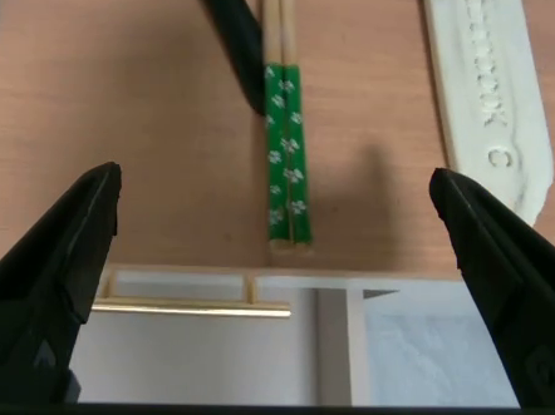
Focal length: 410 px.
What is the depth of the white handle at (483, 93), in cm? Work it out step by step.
Physical span ≈ 4.8 cm
Edge pixels: (439, 101), (538, 84)
Span in pixels = √((538 - 439)² + (101 - 84)²) = 100 px
Distance from the camera = focal length × physical span / span in pixels = 410 × 4.8 / 100 = 19.7 cm
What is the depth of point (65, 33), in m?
0.193
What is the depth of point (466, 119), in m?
0.178
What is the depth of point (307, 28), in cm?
20.5
